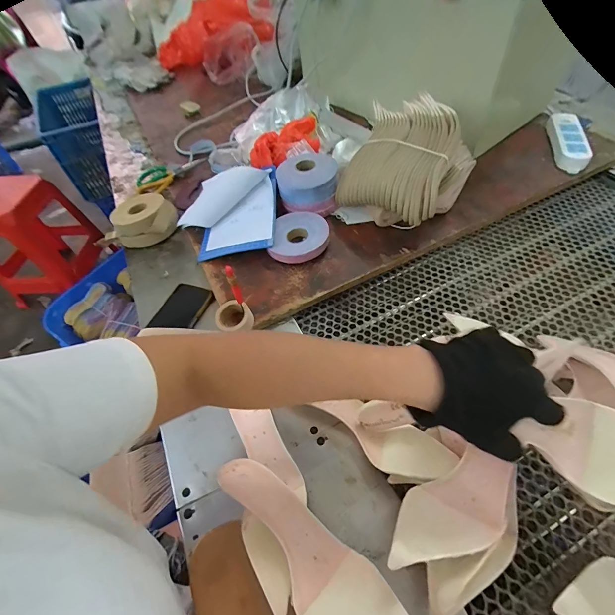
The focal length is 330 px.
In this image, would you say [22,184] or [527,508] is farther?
[22,184]

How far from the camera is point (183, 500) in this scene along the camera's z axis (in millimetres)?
395

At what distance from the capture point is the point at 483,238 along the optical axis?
0.63 meters

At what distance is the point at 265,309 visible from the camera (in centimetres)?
52.7

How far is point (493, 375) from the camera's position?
0.25m

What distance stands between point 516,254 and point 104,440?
2.191 feet

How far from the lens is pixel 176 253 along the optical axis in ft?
2.14

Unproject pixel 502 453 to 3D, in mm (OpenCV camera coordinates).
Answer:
(160, 119, 268)

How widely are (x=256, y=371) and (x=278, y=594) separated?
199 mm

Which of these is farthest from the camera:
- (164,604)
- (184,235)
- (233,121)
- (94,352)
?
(233,121)

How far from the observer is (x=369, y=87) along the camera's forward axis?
0.90 meters

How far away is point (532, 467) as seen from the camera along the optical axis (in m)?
0.40

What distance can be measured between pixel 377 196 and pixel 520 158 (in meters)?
0.39

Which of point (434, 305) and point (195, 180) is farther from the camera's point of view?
point (195, 180)

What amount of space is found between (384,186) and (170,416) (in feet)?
1.52

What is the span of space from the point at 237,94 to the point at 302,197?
2.189 feet

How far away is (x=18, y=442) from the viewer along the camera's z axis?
0.17 meters

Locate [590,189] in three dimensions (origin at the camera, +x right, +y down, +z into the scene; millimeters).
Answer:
(589, -246, 680)

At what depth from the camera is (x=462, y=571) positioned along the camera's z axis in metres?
0.27

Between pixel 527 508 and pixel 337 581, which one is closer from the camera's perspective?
pixel 337 581

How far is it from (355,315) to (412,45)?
27.70 inches

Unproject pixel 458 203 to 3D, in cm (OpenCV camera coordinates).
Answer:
(29.3, -20.2, 63.4)

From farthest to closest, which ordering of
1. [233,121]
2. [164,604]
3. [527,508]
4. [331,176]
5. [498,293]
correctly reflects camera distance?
[233,121]
[331,176]
[498,293]
[527,508]
[164,604]
